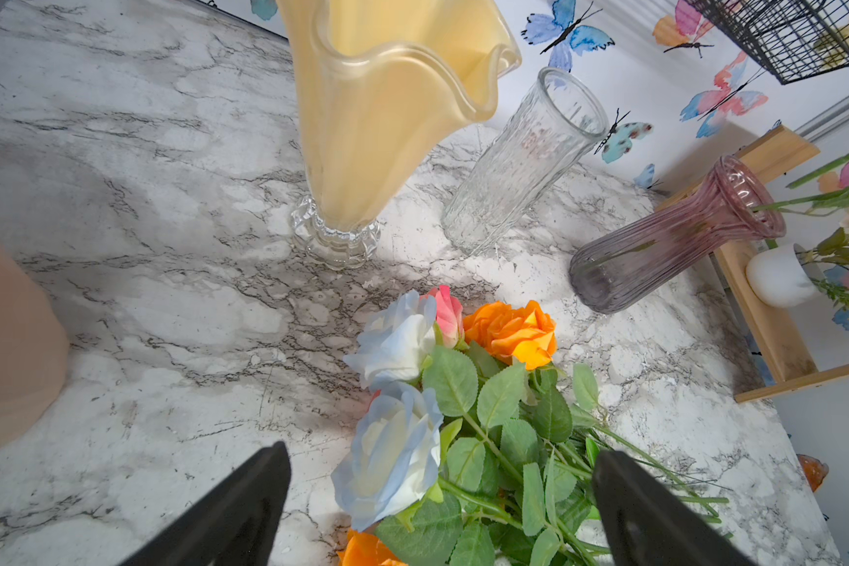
From the hand's current position, the orange rose at (512, 332) is to the right.
Before approaching the pale-blue-white rose at (385, 475), the arm must first move 0.029 m to the left and 0.078 m down.
Compared with the jaws, the purple vase at (623, 265) is off to the right.
The fingertips would draw even with the pale-blue-white rose at (385, 475) after a forward move of 0.049 m.
